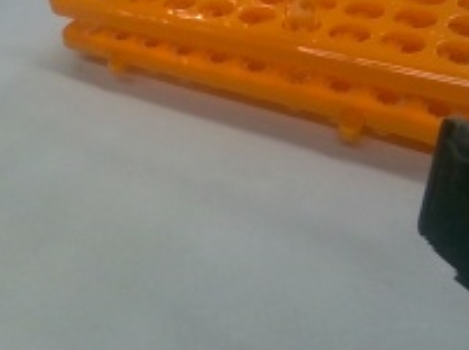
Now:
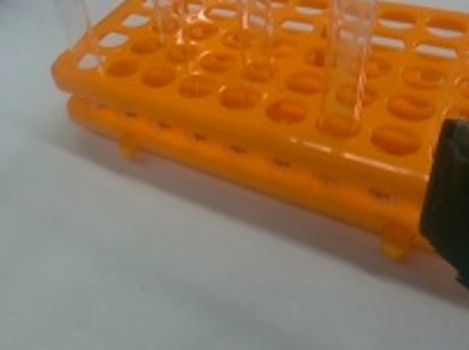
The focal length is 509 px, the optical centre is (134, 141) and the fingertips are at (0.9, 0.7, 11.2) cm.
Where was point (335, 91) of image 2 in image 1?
[300, 0]
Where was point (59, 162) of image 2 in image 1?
[54, 84]
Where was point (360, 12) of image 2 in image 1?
out of view
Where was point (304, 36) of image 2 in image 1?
out of view
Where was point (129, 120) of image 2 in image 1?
[119, 42]
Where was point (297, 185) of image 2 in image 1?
[267, 85]
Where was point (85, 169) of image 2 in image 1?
[78, 88]
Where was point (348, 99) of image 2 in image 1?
[310, 5]
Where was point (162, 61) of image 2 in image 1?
out of view
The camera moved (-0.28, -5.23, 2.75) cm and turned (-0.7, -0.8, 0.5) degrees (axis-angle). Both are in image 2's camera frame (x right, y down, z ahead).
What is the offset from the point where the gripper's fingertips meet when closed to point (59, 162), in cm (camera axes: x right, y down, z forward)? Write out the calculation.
Same point in image 1: (54, 84)
Lens distortion: small
With the camera's turn undone = (54, 84) rotated by (0.7, 0.8, -0.5) degrees = (61, 78)
Disparity in y = 78 − 162 = -84 px
Pixels from centre = 78 − 141 = -63 px
Depth = (focal length × move down − pixels from centre × move ahead) ÷ disparity = (509 × (-5.23) − (-63) × 2.75) ÷ (-84) = (-2662.07 − (-173.25)) ÷ (-84) = -2488.82 ÷ (-84) = 29.6 cm
Right of the camera = (x − centre x) × depth ÷ focal length = (59 − 134) × 29.6 ÷ 509 = -4.4 cm
Down from the camera = (y − centre y) × depth ÷ focal length = (162 − 141) × 29.6 ÷ 509 = 1.2 cm
From the fingertips = (right, down, depth) − fingertips = (-4.4, 1.2, 29.6) − (0.9, 0.7, 11.2) = (-5.3, 0.5, 18.4) cm
Between the fingers? no
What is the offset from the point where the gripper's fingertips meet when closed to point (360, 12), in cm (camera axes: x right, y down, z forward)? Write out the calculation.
Same point in image 1: out of view, so can't triangulate
Depth by eye ≈ 16.8 cm
Right of the camera = (x − centre x) × depth ÷ focal length = (360 − 134) × 16.8 ÷ 509 = 7.5 cm
Down from the camera = (y − centre y) × depth ÷ focal length = (12 − 141) × 16.8 ÷ 509 = -4.3 cm
From the fingertips = (right, down, depth) − fingertips = (7.5, -4.3, 16.8) − (0.9, 0.7, 11.2) = (6.6, -5.0, 5.6) cm
Between the fingers? no
